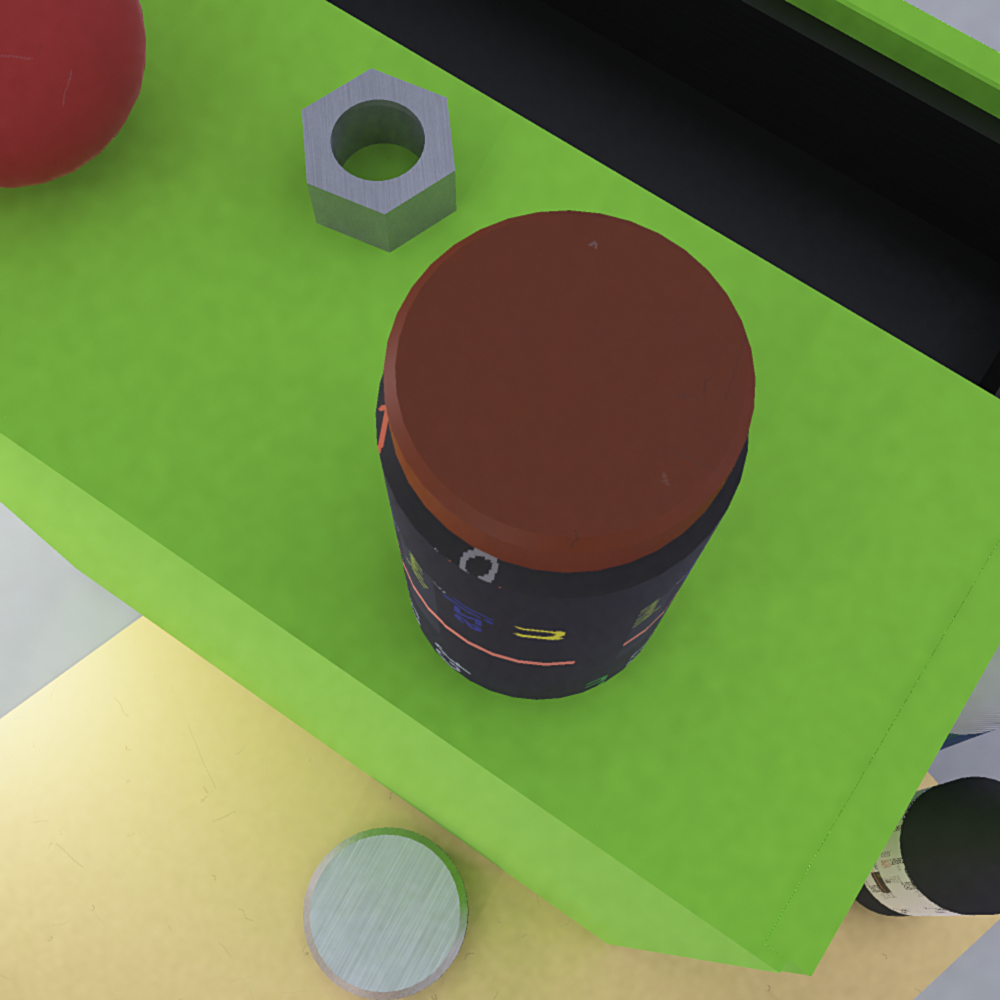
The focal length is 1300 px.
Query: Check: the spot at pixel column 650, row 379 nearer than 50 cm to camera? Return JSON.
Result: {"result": true}
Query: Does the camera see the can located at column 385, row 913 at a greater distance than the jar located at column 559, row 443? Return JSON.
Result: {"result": true}
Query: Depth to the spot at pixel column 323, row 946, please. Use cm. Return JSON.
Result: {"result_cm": 66.1}
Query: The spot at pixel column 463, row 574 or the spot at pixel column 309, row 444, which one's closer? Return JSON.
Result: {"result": "spot at pixel column 463, row 574"}
